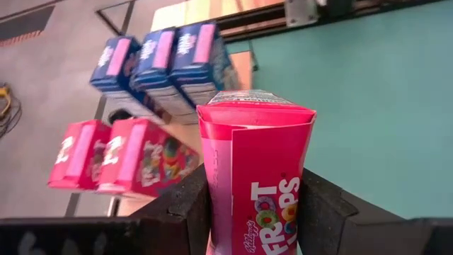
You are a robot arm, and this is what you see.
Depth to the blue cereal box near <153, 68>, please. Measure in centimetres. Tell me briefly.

It's about 24.6 centimetres away.

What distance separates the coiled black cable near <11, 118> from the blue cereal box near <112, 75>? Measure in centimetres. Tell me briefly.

Roughly 252.9 centimetres in a straight line.

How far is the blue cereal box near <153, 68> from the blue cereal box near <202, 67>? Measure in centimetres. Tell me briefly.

About 5.8 centimetres apart.

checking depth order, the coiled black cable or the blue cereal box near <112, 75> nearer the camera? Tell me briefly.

Pretty sure it's the blue cereal box.

